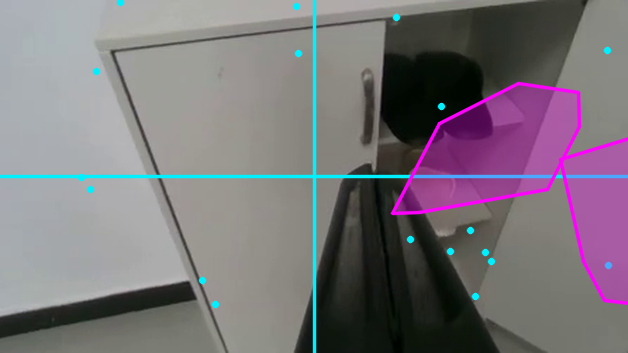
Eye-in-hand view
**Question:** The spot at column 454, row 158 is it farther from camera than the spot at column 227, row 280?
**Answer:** yes

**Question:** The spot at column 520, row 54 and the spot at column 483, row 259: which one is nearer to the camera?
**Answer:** the spot at column 520, row 54

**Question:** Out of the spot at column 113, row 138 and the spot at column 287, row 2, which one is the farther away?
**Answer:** the spot at column 113, row 138

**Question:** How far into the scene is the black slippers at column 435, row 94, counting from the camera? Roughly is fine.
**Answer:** 660 millimeters

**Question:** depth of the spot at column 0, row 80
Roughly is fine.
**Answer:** 690 millimeters

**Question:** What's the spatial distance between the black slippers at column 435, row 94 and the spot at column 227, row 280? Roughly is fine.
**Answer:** 393 millimeters

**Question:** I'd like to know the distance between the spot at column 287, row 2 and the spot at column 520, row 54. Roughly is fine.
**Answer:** 369 millimeters

